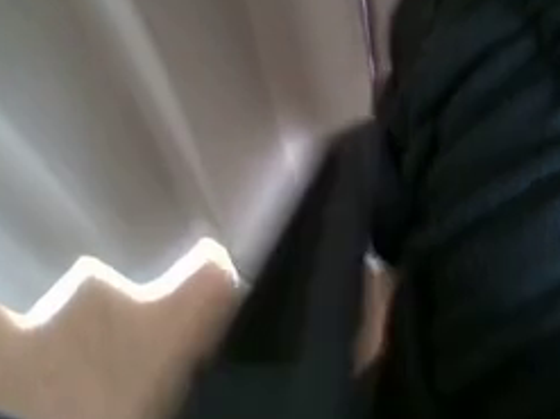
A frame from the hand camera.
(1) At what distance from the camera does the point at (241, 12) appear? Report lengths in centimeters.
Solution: 77.3
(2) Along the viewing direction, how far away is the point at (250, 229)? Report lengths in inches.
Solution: 47.1
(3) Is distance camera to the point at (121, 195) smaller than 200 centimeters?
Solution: yes
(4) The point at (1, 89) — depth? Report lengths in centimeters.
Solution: 86.8
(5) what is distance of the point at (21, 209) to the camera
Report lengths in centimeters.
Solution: 111.9
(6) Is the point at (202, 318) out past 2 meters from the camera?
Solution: no
